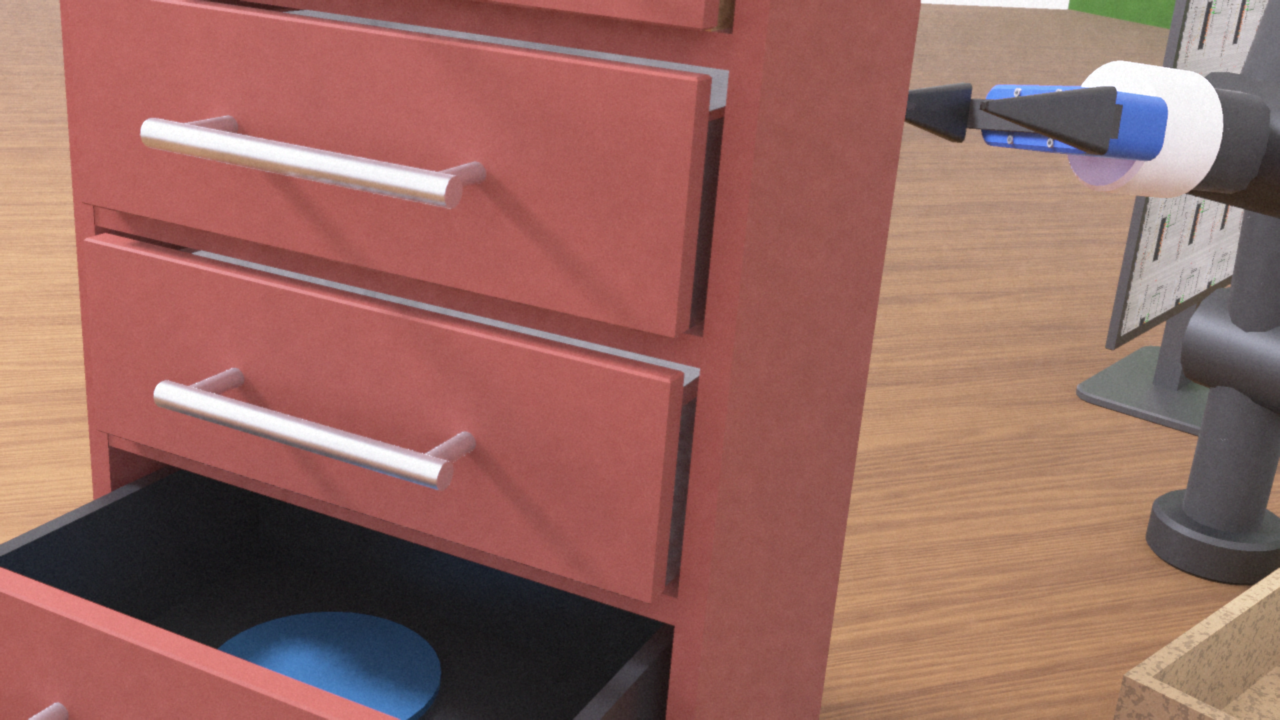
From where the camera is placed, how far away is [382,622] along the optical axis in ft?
2.150

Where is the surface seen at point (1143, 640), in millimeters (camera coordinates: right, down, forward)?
(343, 191, 933)

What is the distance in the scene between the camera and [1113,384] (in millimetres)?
1388

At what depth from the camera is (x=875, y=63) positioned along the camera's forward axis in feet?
1.804

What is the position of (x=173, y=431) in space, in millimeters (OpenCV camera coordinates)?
(-198, 30, 583)

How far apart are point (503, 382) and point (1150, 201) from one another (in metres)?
0.794

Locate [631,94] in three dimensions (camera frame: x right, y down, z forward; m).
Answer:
(-0.003, -0.086, 0.446)

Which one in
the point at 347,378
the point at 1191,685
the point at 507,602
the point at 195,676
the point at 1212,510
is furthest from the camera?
the point at 1212,510

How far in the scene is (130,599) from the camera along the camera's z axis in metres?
0.633

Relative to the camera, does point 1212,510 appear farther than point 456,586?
Yes

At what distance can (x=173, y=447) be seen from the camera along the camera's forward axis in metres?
0.586

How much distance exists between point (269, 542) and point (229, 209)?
23.4 centimetres

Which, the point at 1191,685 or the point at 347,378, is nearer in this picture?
the point at 347,378

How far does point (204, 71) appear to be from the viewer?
52.1cm

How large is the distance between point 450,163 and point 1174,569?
2.496 feet

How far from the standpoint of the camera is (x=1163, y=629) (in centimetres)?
94.9

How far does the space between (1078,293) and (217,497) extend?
1.311 meters

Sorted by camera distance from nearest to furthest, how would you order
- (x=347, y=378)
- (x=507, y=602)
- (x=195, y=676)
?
(x=195, y=676) → (x=347, y=378) → (x=507, y=602)

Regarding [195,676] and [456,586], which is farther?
[456,586]

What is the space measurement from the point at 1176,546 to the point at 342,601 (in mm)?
653

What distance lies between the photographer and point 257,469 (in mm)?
567

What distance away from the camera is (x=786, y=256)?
1.638 feet

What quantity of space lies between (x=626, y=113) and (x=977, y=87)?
3.148 m
